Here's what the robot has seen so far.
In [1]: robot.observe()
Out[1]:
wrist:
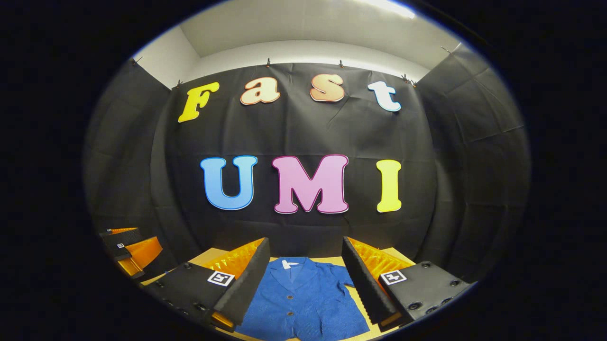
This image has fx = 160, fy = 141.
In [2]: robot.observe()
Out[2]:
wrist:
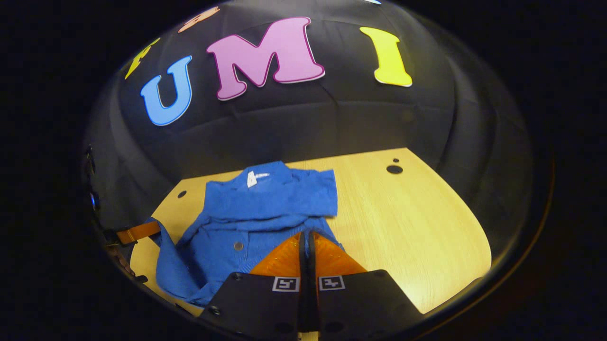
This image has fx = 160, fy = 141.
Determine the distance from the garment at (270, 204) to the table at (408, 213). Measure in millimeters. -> 342 mm
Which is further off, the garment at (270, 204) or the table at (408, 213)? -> the garment
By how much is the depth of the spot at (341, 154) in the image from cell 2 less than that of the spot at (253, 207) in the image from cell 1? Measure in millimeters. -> 142 mm
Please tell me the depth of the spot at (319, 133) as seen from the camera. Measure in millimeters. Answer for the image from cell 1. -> 723 mm
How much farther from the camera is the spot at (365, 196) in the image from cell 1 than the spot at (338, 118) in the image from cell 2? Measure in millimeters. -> 249 mm
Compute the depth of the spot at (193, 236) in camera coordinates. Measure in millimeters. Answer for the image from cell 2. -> 301 mm
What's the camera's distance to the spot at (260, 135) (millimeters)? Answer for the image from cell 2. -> 497 mm
